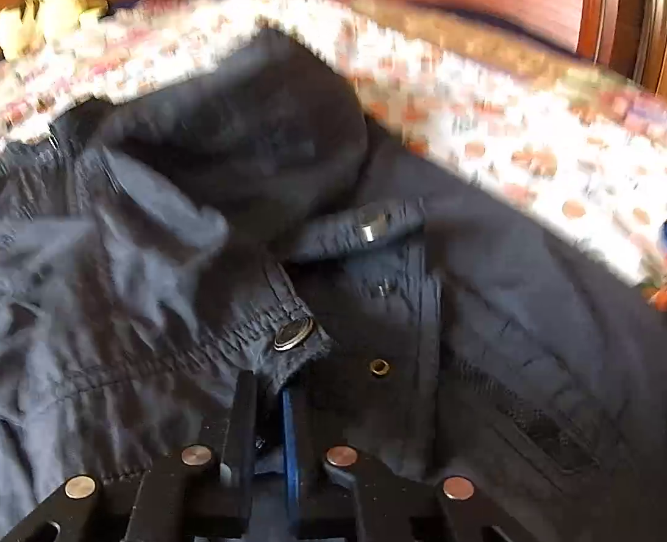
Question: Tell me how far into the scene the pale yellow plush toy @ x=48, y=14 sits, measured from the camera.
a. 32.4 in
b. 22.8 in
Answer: a.

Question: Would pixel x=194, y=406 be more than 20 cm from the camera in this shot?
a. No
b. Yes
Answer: a.

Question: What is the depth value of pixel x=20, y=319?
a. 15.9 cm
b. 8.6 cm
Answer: a.

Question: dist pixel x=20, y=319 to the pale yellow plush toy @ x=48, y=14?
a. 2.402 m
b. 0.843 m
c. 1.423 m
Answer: c.

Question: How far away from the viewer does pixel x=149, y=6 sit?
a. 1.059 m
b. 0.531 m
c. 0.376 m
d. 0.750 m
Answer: a.

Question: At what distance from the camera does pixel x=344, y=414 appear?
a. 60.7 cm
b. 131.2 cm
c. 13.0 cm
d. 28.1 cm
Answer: c.

